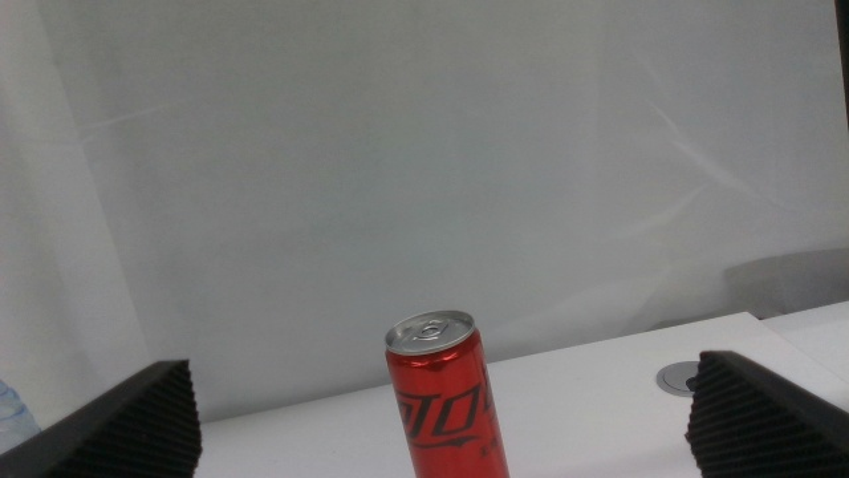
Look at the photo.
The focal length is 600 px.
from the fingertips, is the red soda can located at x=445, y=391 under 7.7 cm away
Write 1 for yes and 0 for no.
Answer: 0
